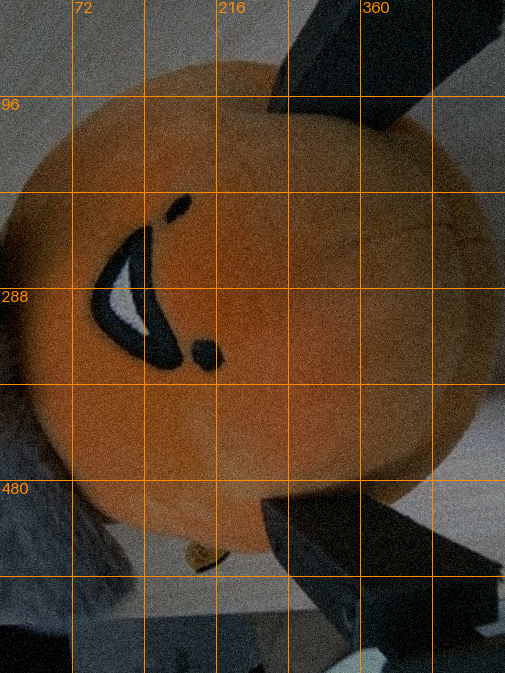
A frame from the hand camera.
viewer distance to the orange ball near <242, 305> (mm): 70
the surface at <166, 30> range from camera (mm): 203
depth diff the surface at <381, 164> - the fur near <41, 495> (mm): -30
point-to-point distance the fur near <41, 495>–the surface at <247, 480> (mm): 58
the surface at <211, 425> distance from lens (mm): 75
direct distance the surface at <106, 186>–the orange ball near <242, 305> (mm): 32
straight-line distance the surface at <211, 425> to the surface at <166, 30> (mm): 196
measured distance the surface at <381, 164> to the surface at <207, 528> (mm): 74
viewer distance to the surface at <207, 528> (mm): 90
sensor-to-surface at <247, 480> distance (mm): 79
